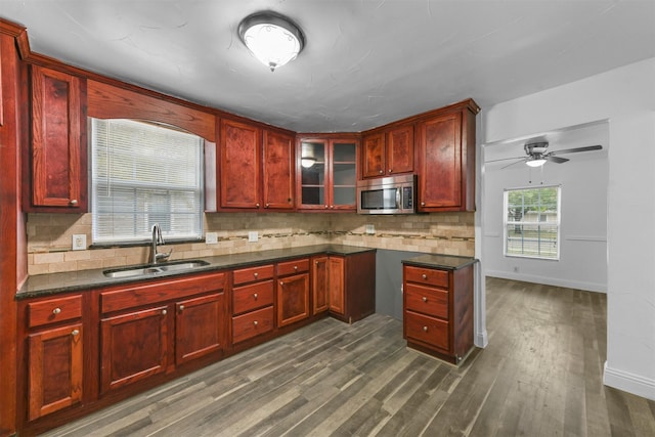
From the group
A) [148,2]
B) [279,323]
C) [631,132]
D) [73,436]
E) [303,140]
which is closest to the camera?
[148,2]

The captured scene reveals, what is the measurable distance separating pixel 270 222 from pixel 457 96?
2.45 meters

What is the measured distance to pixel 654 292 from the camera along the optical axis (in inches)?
77.5

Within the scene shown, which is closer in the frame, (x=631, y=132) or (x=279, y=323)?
(x=631, y=132)

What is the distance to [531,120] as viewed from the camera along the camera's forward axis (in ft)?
7.99

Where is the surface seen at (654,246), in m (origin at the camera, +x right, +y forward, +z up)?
(2.32, 1.97, -0.20)

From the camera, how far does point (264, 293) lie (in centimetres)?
275

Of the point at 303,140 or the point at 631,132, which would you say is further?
the point at 303,140

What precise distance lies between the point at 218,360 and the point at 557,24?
11.0 ft

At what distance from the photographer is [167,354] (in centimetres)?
210

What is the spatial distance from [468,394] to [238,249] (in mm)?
2527

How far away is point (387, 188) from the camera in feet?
10.2

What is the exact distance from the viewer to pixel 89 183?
221 cm

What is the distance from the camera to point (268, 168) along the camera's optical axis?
3.14 metres

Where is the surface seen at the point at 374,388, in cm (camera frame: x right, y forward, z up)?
(35, 210, -129)

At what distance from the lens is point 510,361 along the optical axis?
8.18 feet

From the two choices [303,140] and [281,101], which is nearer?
[281,101]

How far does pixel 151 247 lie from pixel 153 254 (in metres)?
0.08

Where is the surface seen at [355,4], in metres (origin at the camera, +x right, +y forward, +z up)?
(0.14, 1.38, 1.06)

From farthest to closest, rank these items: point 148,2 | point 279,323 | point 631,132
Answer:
point 279,323
point 631,132
point 148,2

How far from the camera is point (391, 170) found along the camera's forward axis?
316 centimetres

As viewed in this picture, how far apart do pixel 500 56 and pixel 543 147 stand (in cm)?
245

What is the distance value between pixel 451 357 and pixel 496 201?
4.56 m
